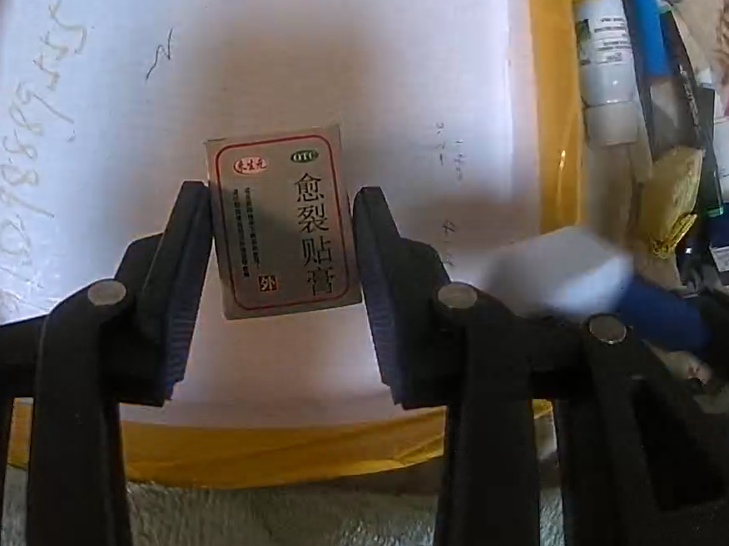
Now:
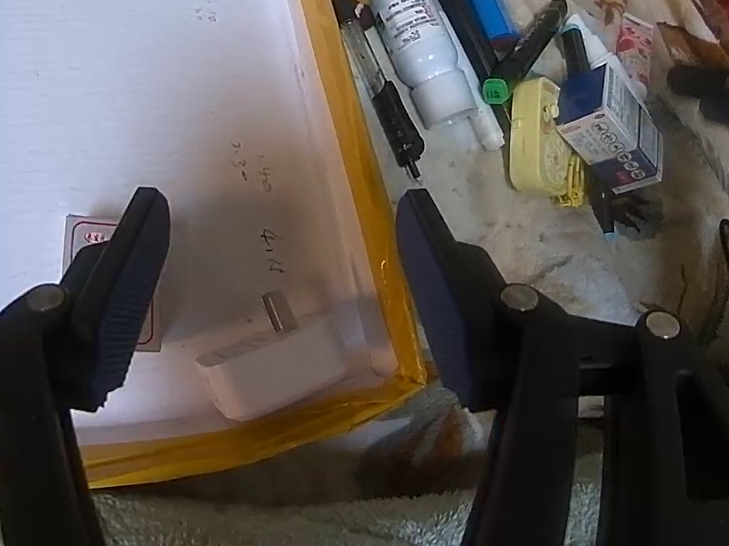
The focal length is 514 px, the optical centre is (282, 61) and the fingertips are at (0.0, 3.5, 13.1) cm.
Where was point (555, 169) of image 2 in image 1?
[672, 217]
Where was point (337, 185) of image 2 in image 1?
[528, 190]
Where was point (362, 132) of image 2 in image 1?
[573, 146]
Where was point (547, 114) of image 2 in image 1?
[691, 168]
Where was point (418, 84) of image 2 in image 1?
[596, 104]
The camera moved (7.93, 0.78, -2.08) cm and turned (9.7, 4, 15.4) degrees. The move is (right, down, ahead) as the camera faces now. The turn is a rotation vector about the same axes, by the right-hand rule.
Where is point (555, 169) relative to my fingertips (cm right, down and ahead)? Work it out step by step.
Same point in image 1: (672, 217)
Lens distortion: too large to triangulate
Depth ~ 24.3 cm
Right of the camera ~ 14.6 cm
Down from the camera ~ 5.8 cm
From the fingertips = (right, down, depth) - fingertips = (14.6, 5.8, 24.3) - (0.0, 3.5, 13.1) = (14.6, 2.3, 11.2) cm
If I closed now, would that point be between the fingertips? no
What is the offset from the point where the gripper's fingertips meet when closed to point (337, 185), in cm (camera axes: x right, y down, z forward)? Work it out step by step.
Same point in image 1: (528, 190)
Lens distortion: too large to triangulate
Depth ~ 21.5 cm
Right of the camera ~ 2.4 cm
Down from the camera ~ 5.3 cm
From the fingertips = (right, down, depth) - fingertips = (2.4, 5.3, 21.5) - (0.0, 3.5, 13.1) = (2.4, 1.8, 8.4) cm
If I closed now, would that point be between the fingertips? no
